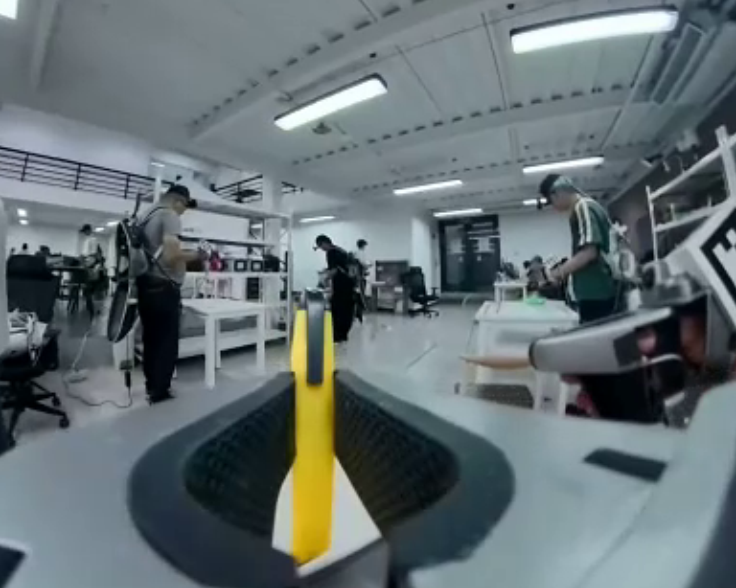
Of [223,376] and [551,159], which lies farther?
[551,159]

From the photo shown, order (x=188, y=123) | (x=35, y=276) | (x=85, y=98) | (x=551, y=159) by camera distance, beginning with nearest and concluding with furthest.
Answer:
(x=35, y=276)
(x=85, y=98)
(x=188, y=123)
(x=551, y=159)

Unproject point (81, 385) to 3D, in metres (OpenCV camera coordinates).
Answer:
(-2.364, 0.946, 1.757)

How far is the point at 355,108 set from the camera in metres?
2.852

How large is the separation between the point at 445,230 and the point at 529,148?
2368mm

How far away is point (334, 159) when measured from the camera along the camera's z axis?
4.094m

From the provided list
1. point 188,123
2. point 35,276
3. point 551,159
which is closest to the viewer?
point 35,276

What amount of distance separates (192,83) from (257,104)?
71.6 centimetres

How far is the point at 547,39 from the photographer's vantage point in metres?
1.413

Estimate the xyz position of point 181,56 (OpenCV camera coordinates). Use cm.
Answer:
(-153.5, -200.8, 159.3)

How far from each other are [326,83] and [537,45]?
1.879 meters

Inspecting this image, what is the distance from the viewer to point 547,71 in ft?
7.176

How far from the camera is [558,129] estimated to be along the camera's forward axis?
10.961 feet

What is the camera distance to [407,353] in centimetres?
386.4

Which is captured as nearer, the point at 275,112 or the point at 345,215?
the point at 275,112

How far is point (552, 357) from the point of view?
227 mm

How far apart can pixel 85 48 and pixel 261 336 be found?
3.042 meters

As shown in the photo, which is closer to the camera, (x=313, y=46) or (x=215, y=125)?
(x=313, y=46)

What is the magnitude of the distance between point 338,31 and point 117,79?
2.235 meters

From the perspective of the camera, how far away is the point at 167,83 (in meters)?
1.895

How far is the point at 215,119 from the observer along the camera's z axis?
100.81 inches

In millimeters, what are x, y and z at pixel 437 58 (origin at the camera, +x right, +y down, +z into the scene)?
(724, -2019, 2059)

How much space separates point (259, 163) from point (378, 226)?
2.436 metres
